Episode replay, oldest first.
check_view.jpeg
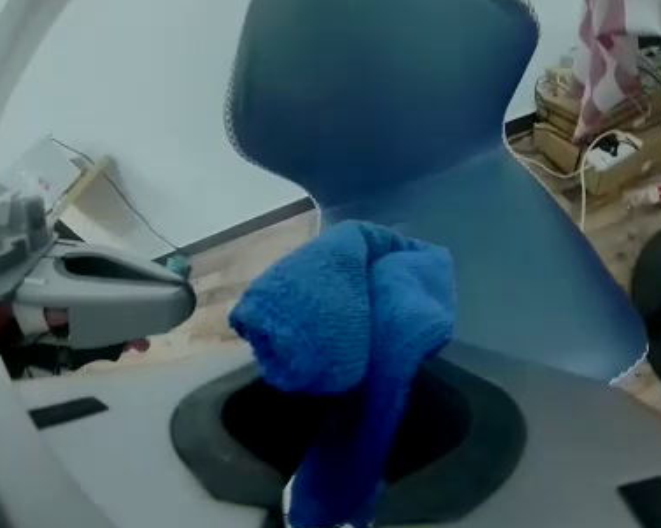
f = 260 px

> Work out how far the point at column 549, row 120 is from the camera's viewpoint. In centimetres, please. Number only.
68.7
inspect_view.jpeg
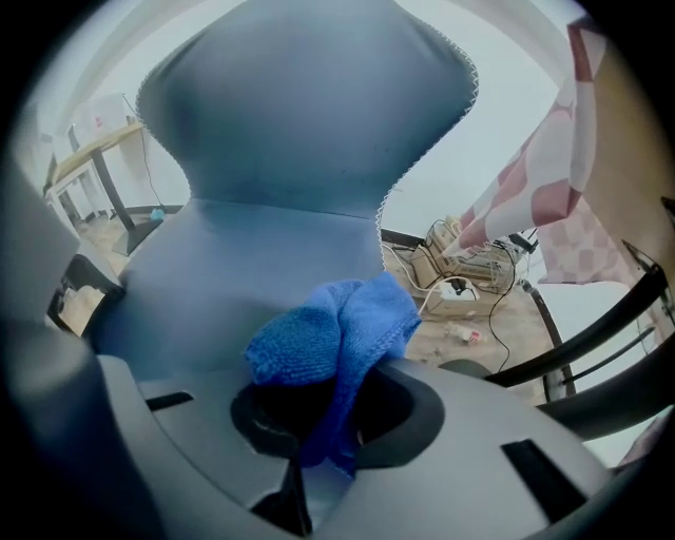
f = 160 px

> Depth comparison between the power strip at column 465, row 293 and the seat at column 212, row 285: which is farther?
power strip
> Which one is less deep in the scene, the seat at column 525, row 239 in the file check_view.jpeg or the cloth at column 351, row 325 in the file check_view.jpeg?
cloth
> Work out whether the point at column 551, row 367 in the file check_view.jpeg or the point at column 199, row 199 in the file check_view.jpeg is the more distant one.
point at column 199, row 199 in the file check_view.jpeg
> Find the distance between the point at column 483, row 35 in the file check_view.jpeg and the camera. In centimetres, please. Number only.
22.4
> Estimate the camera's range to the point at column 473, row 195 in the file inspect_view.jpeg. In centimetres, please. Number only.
66.9
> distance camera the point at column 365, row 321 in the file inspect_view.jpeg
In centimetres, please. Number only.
9.7
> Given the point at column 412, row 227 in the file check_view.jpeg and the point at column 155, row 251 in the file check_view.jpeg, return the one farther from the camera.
point at column 155, row 251 in the file check_view.jpeg
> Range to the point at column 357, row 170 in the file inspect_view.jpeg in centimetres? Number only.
19.1
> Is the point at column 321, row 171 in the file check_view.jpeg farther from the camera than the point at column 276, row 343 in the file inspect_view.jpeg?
yes
